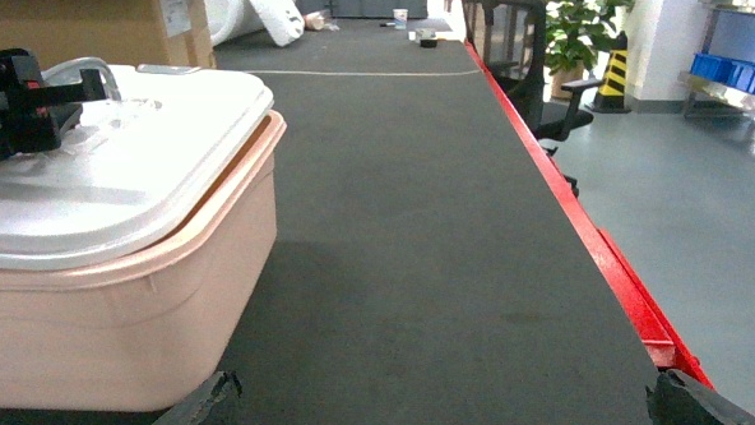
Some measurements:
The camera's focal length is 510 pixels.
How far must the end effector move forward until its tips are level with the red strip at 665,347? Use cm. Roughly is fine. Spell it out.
Twenty-nine centimetres.

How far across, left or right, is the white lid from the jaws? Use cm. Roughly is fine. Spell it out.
Nineteen centimetres to the left.

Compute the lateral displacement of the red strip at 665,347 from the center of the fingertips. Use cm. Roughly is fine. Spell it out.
Twenty-three centimetres to the right.

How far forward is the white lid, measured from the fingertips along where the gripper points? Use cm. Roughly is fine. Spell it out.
Twenty centimetres.

